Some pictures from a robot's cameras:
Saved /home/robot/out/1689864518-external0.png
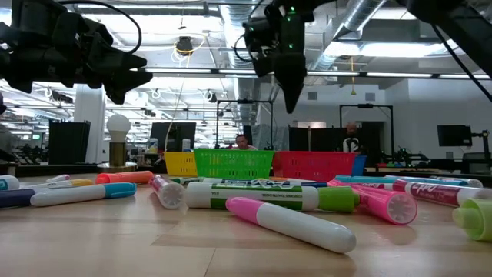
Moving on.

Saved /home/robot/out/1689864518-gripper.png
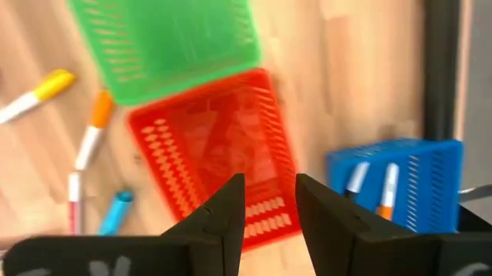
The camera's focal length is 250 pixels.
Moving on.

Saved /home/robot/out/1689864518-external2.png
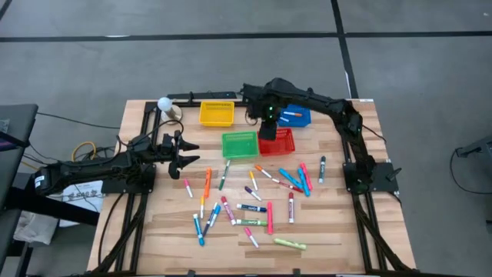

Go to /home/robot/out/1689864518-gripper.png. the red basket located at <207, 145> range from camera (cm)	25.2
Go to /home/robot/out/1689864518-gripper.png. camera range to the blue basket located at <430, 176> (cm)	24.8
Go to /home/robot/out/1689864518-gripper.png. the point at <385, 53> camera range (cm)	24.0
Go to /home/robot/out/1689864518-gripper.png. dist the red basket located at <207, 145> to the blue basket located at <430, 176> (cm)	22.7
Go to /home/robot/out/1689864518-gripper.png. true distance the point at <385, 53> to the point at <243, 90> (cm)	14.3
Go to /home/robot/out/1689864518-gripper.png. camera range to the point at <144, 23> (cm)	21.7
